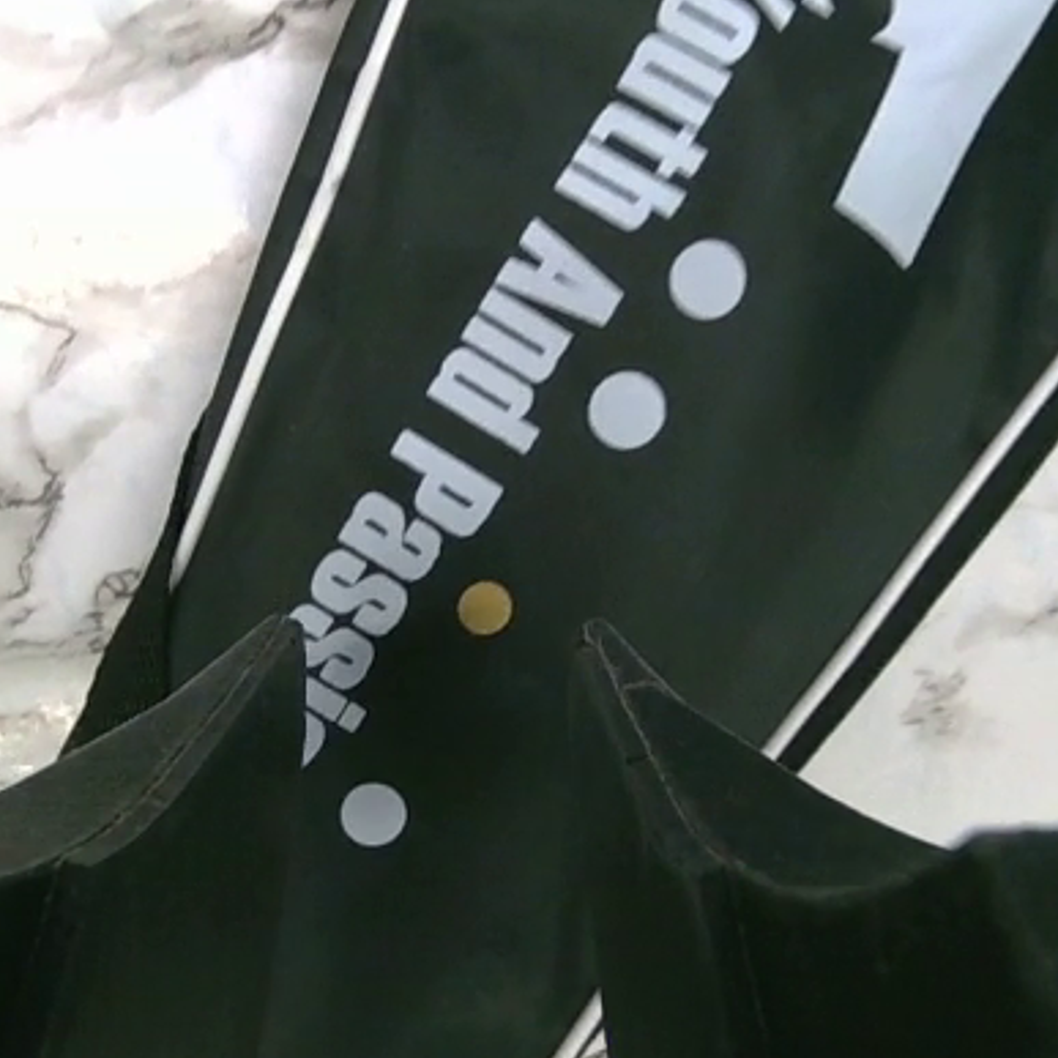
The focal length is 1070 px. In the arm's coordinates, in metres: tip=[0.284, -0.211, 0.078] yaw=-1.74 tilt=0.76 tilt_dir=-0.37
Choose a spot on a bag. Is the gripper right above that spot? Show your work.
Bag: pixel (753, 179)
Where the gripper would land: (408, 588)
Error right in the image ~ 0.061 m
Error up in the image ~ 0.069 m
Image right, in the arm's axes = (cos(yaw), sin(yaw)) = (cos(-1.74), sin(-1.74)) = (-0.168, -0.986)
Image up, in the arm's axes = (-sin(yaw), cos(yaw)) = (0.986, -0.168)
Move = error right * image right + error up * image up = 0.061 * (-0.168, -0.986) + 0.069 * (0.986, -0.168) = (0.058, -0.072) m
New position = tip + move = (0.284, -0.211) + (0.058, -0.072) = (0.342, -0.283) m
Distance to move = sqrt(0.058**2 + (-0.072)**2) = 0.092 m
Lined up (within 0.02 m)? 0.092 >= 0.02, so no
